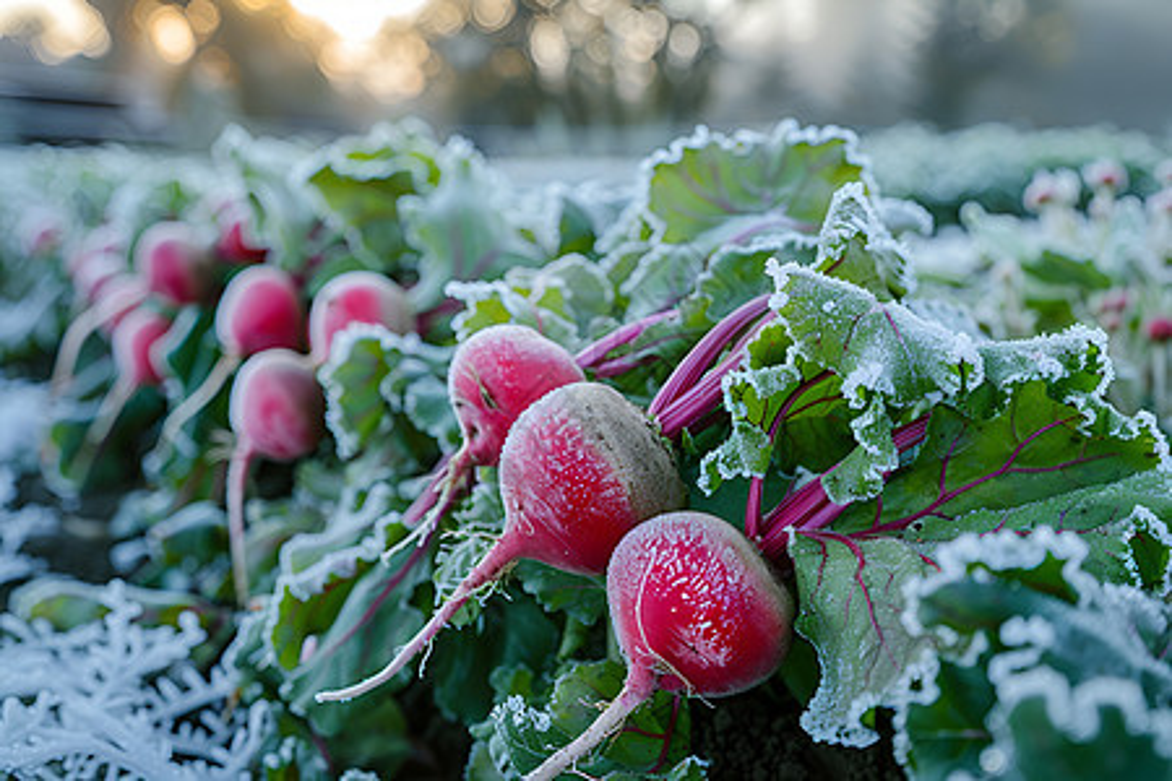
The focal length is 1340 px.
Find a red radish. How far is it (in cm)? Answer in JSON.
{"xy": [563, 495], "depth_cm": 28.3}
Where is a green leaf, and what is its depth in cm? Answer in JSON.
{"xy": [748, 183], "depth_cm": 35.3}
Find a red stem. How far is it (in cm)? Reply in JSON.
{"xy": [707, 352], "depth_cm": 30.6}
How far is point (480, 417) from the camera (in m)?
0.315
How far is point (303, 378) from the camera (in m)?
0.448
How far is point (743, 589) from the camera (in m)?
0.269
